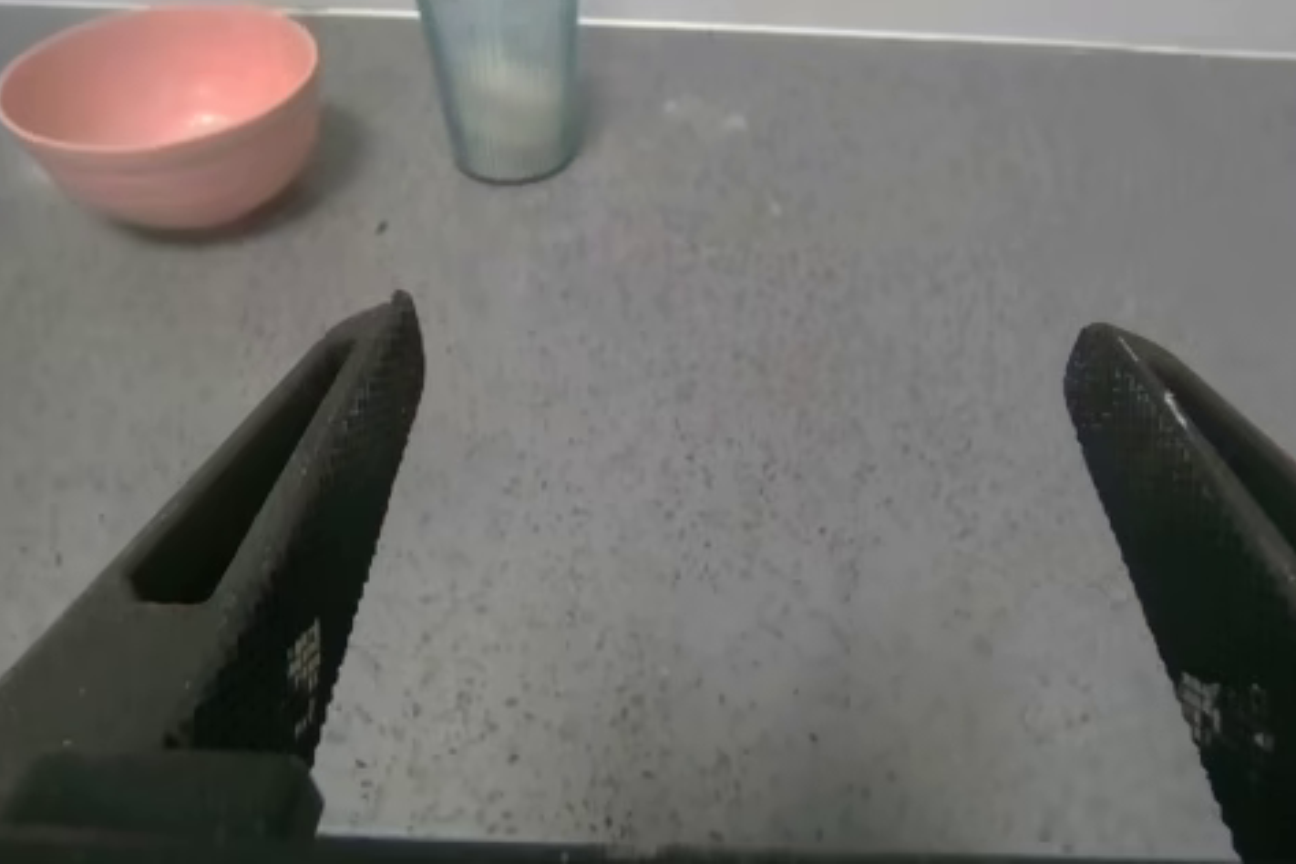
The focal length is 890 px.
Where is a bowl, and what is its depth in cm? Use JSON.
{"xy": [159, 113], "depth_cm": 48.5}
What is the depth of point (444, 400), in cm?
38.5
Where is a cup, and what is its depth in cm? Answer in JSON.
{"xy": [498, 58], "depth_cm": 44.4}
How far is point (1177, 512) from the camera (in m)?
0.095
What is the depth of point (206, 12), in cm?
47.9
